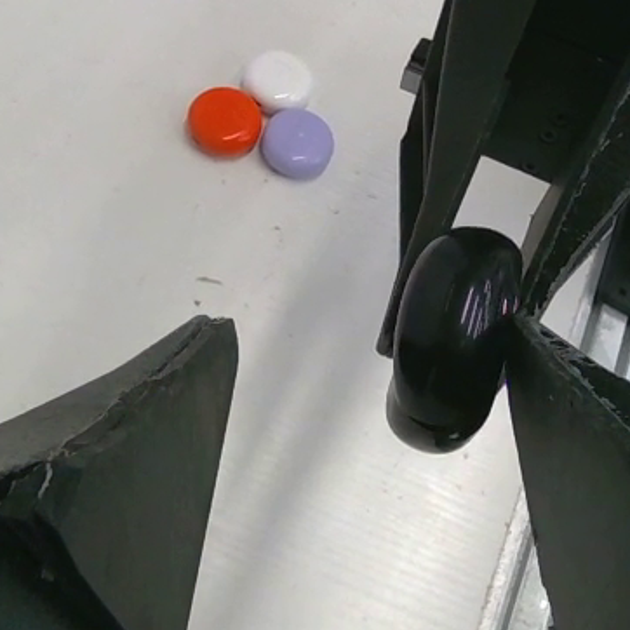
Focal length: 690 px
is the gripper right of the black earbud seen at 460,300 No.
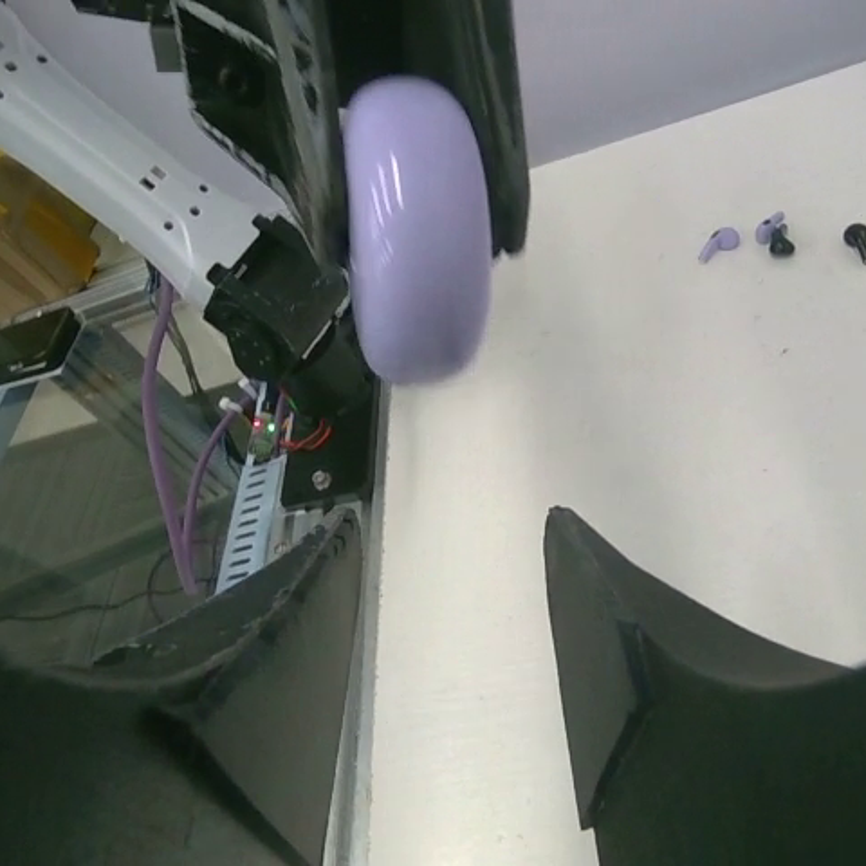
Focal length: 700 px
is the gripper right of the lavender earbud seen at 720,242 No.
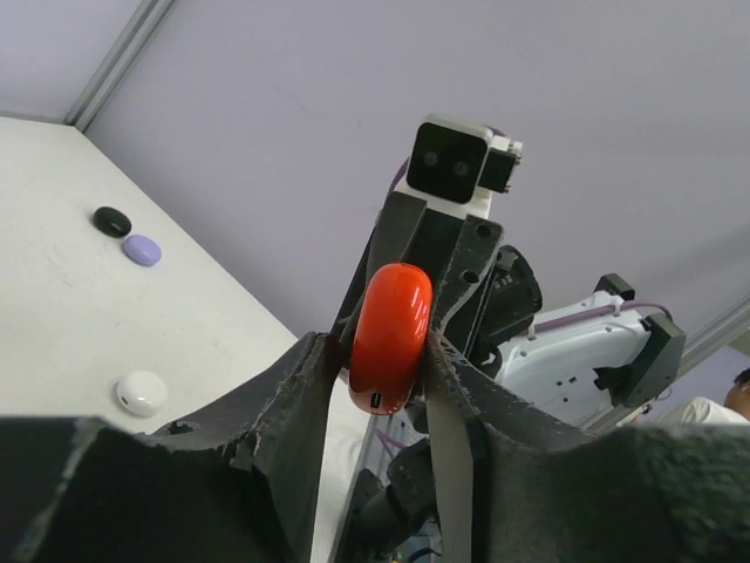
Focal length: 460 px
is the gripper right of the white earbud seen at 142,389 Yes.
